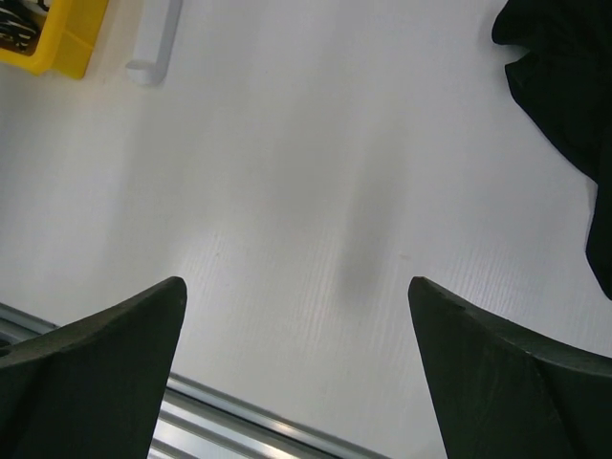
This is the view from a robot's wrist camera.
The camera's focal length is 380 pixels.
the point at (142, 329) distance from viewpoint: 0.107 meters
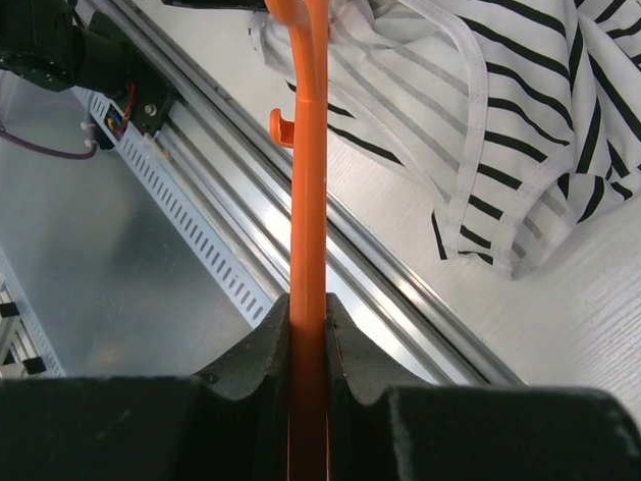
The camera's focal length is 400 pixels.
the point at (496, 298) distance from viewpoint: 0.279 meters
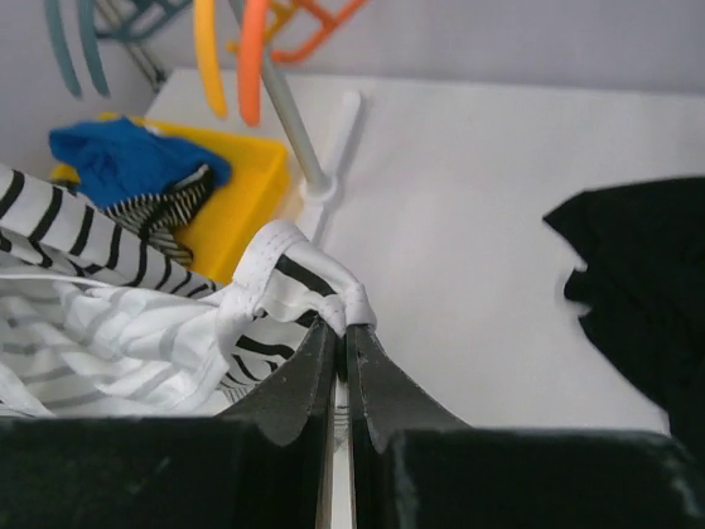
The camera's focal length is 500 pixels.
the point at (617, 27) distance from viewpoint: 0.608 meters
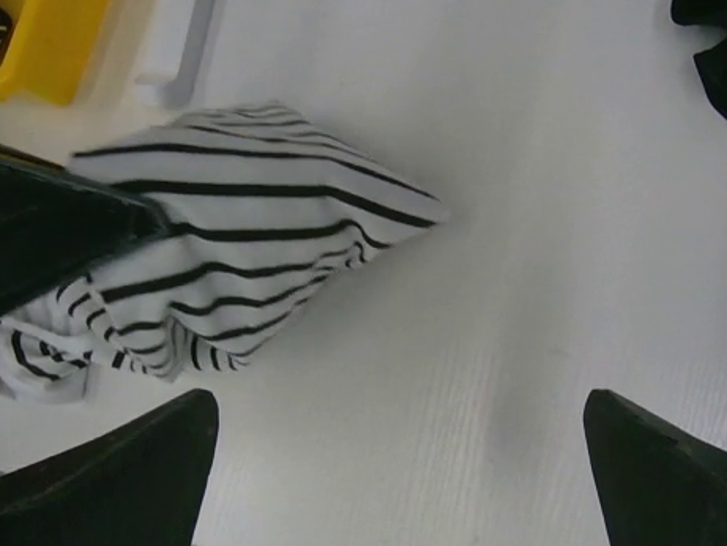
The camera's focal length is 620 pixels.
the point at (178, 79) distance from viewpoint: 0.441 meters
